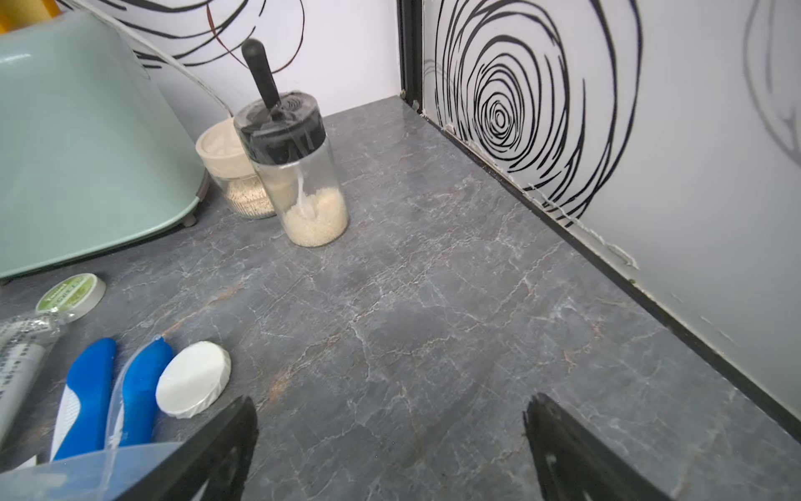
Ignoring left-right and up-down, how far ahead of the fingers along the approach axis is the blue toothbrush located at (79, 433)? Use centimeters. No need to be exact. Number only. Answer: 5
